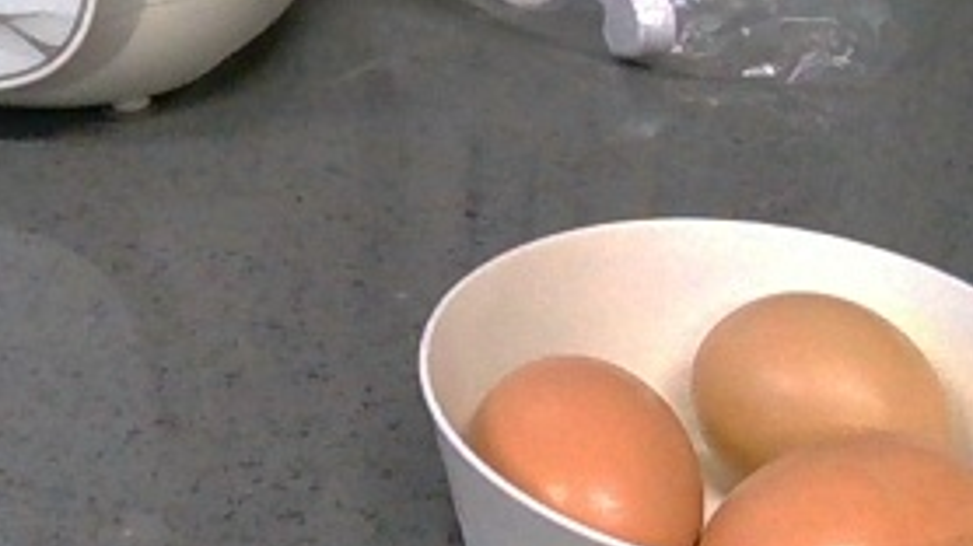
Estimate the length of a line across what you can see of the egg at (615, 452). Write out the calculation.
Real size ≈ 4.3 cm
Edge pixels: (490, 390), (703, 496)
Size in pixels = √((703 - 490)² + (496 - 390)²) = 238 px
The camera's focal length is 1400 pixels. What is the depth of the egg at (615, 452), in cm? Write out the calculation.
Distance from the camera = focal length · real size / size in pixels = 1400 · 4.3 / 238 = 25.3 cm
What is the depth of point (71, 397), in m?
0.32
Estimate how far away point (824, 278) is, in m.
0.29
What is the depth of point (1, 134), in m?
0.46
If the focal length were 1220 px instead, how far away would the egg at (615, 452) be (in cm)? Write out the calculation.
Distance from the camera = focal length · real size / size in pixels = 1220 · 4.3 / 238 = 22.0 cm
